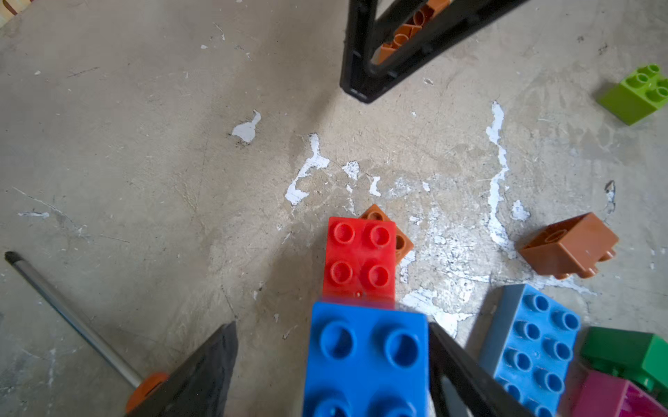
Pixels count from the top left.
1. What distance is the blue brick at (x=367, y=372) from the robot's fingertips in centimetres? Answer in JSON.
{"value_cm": 3.8}
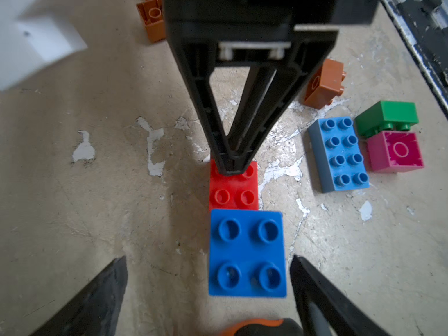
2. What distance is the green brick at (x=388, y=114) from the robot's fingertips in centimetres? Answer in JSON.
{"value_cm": 19.7}
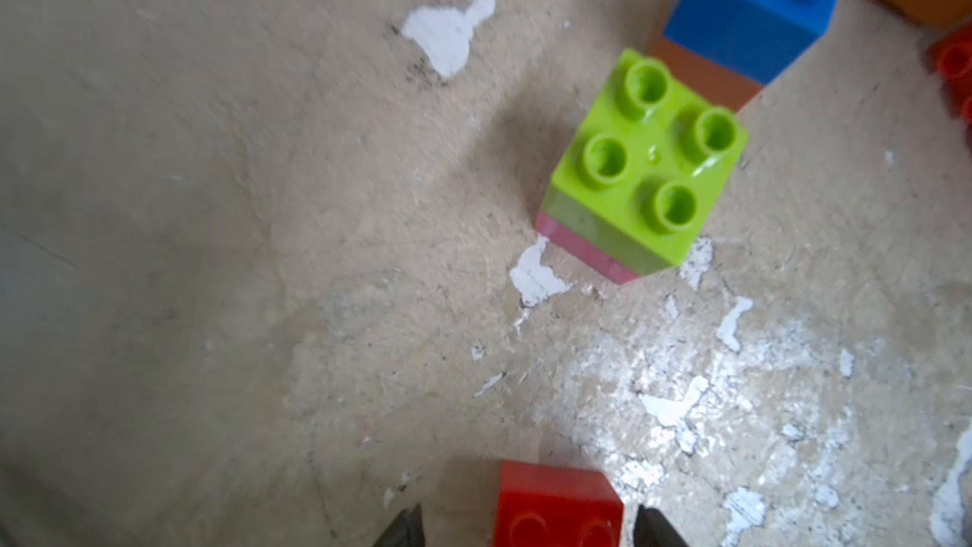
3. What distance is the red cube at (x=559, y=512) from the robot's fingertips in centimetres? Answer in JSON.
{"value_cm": 0.7}
